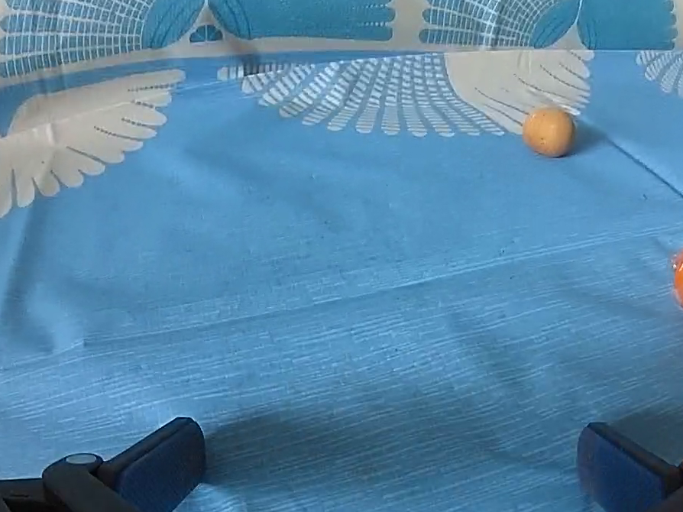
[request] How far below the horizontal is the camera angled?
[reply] roughly 38 deg
